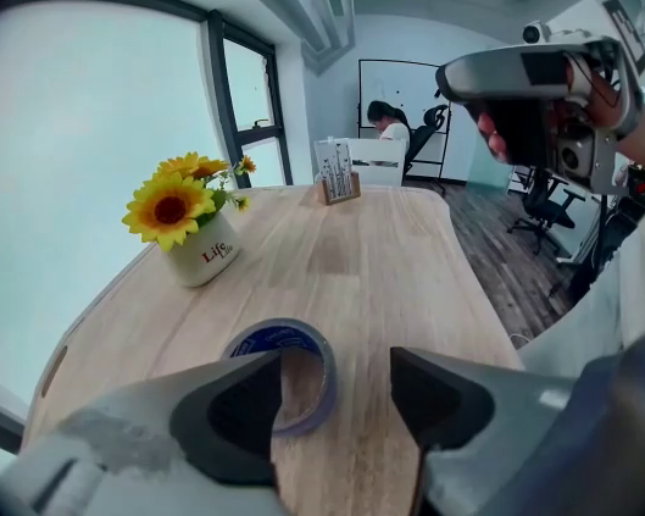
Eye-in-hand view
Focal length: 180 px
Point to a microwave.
Microwave not visible.
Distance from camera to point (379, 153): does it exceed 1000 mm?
No.
